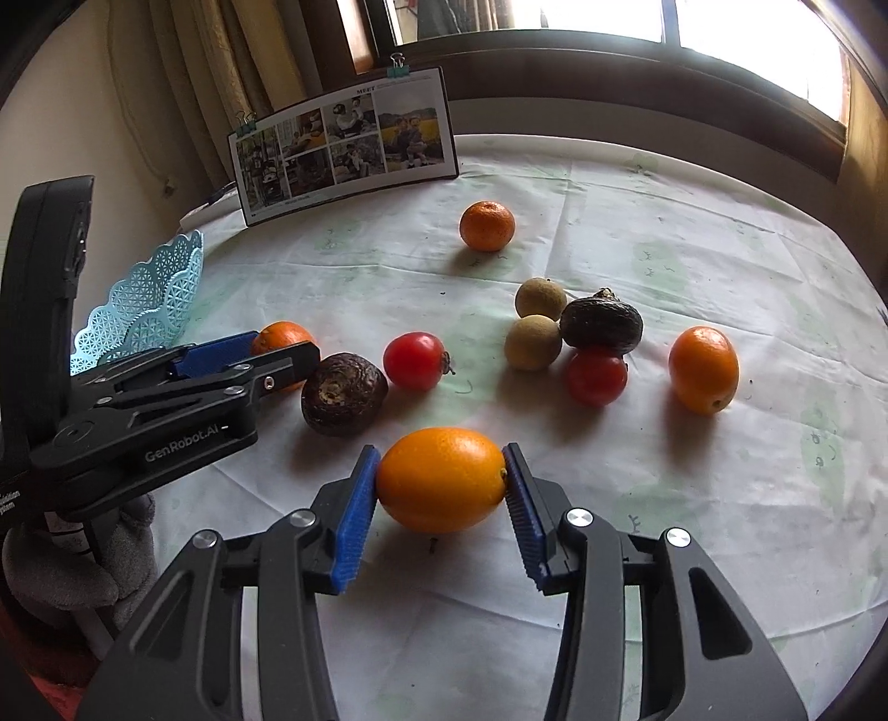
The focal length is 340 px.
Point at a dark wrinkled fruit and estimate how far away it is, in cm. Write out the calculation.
Position in the image: (343, 394)
Edge pixels: (323, 434), (361, 357)
Apparent size = sqrt((361 - 323)^2 + (434 - 357)^2) = 86 px
Real size: about 4.0 cm
Distance from the camera = focal length * real size / apparent size = 340 * 4.0 / 86 = 15.8 cm
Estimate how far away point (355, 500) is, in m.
0.09
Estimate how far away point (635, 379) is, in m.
0.15
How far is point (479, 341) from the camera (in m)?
0.18
